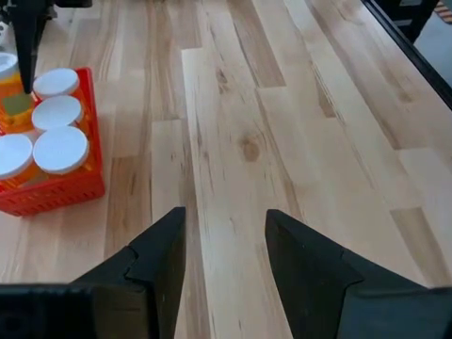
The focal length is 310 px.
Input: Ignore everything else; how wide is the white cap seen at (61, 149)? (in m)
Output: roughly 0.044 meters
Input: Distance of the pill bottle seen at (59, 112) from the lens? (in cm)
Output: roughly 28.3 centimeters
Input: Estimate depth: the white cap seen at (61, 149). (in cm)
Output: roughly 25.6 centimeters
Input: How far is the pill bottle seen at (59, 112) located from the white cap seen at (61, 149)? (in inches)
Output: roughly 1.9 inches
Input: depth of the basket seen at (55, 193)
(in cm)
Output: roughly 26.9 centimeters
